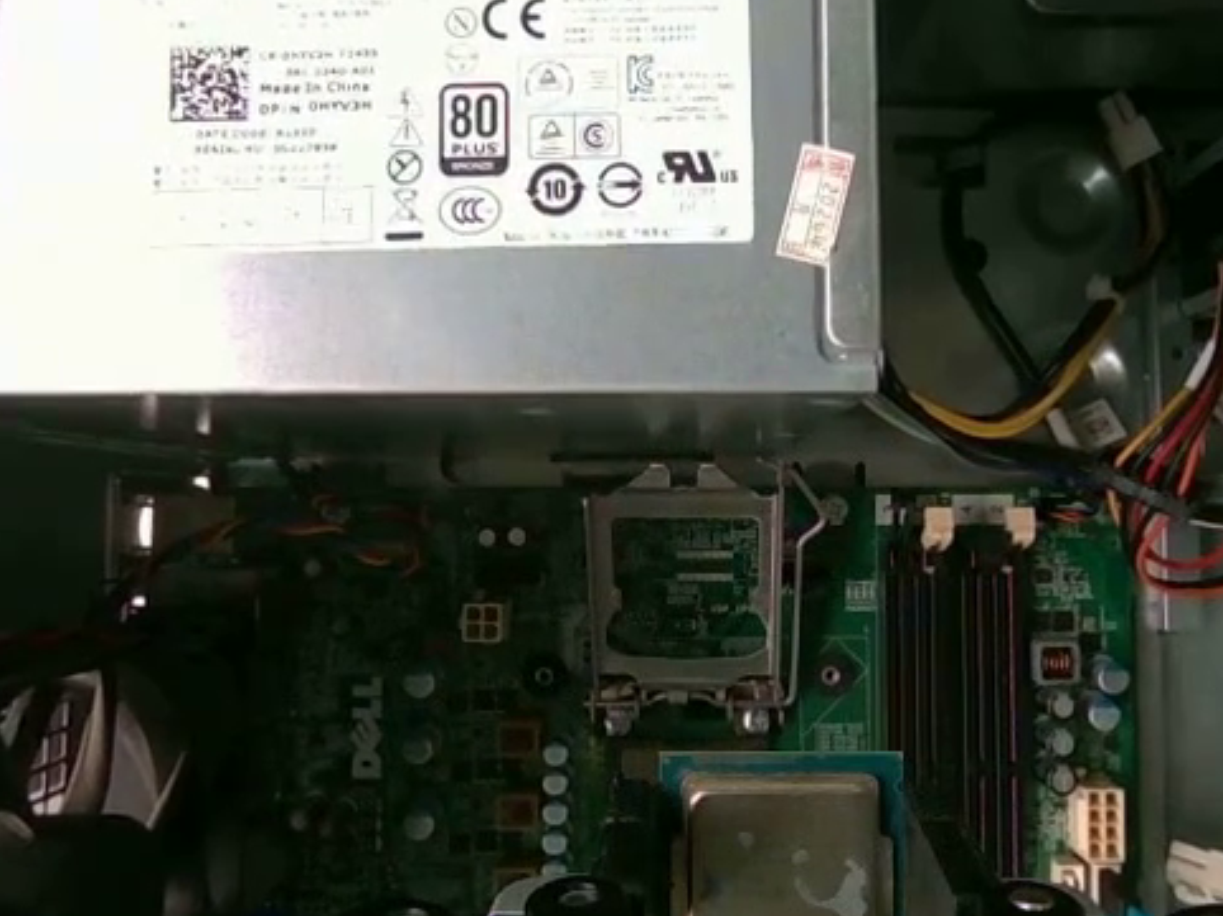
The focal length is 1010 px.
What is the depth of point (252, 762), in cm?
25.9
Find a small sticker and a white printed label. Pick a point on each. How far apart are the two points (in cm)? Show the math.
Small sticker: pixel (813, 222), depth ≈ 12.7 cm
White printed label: pixel (384, 85), depth ≈ 12.8 cm
Difference in the image plane ≈ 5.8 cm
Depth difference = 12.8 − 12.7 = 0.1 cm
Straight-line distance = √(difference in the image plane² + depth difference²) = √(5.8² + 0.1²) = 5.8 cm
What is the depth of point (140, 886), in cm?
17.4
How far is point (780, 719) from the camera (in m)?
0.260
